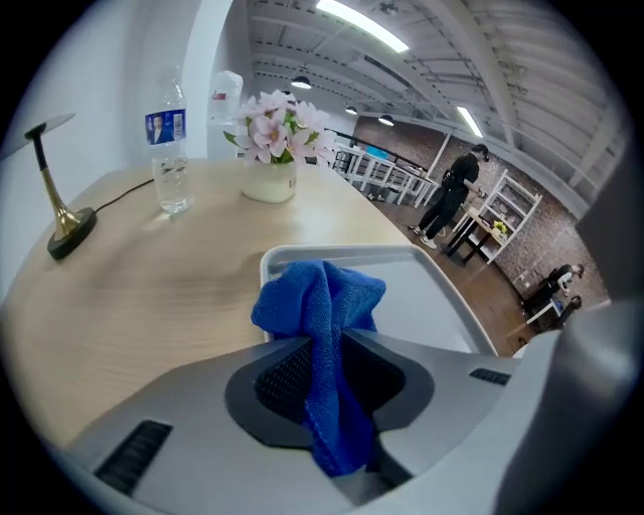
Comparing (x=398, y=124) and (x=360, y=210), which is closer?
(x=360, y=210)

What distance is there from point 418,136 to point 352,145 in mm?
3166

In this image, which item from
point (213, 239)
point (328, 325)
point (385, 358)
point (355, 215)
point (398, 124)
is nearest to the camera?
point (385, 358)

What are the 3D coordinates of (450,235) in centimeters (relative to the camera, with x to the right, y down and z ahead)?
(283.7, -42.6, 278.5)

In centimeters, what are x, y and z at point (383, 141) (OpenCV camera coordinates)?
(219.8, -410.0, 449.5)

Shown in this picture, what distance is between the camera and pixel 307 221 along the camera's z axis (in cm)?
27.0

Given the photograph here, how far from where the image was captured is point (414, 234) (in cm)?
222.9

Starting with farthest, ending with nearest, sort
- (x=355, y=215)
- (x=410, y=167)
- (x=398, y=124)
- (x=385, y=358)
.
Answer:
(x=398, y=124) → (x=410, y=167) → (x=355, y=215) → (x=385, y=358)

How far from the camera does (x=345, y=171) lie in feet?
11.027

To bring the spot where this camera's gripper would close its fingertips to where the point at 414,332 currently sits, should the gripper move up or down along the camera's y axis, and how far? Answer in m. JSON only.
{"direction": "down", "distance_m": 0.035}

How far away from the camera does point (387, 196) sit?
9.491ft

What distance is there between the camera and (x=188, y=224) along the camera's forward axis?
188 millimetres

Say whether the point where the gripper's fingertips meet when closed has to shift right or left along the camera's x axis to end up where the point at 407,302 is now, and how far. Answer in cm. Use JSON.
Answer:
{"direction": "right", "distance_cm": 10.0}

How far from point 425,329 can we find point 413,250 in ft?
0.464

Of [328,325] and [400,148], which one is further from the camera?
[400,148]

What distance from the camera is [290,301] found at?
99 mm

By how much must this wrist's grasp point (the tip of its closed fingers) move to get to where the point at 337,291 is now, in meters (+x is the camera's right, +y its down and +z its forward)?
(0.003, -0.026, 0.003)

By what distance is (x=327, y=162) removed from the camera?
0.249 metres

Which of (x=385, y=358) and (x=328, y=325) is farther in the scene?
(x=328, y=325)

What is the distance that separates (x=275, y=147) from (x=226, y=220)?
13.5 centimetres

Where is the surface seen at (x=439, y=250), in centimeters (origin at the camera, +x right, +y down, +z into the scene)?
(188.7, -6.5, 211.1)

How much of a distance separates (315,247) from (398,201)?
3.579 meters

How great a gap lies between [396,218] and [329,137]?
2650 mm

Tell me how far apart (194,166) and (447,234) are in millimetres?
3960

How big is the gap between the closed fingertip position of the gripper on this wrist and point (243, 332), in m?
0.082

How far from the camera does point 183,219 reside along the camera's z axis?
192 millimetres

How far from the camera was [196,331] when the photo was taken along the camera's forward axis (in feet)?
0.343
